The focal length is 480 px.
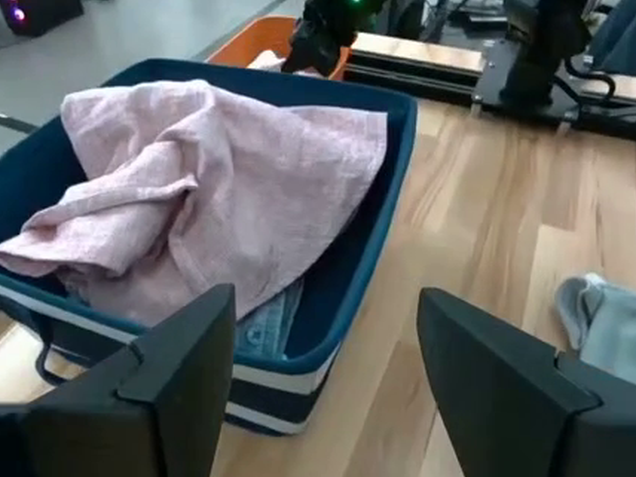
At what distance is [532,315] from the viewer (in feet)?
1.368

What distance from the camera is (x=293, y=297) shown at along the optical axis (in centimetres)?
37.4

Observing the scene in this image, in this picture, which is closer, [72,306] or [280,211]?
[72,306]

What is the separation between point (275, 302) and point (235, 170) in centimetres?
10.8

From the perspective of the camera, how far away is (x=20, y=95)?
233.9cm

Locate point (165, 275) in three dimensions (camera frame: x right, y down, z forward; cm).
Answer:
(-10.0, 2.4, 31.0)

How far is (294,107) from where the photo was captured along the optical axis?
44.4cm

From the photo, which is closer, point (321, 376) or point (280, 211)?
point (321, 376)

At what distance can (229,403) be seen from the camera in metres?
0.306

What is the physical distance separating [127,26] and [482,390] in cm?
348.8

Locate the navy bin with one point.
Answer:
(391, 185)

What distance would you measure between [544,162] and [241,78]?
0.364 m

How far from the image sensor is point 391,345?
39.1 centimetres

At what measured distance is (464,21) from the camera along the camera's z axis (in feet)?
9.273

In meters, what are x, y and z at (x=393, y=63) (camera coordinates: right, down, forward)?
(0.111, -0.264, 0.729)

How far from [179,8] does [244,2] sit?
1.505 ft

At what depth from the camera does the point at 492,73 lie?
66.3cm

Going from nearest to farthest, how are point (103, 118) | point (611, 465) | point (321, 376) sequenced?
point (611, 465) < point (321, 376) < point (103, 118)
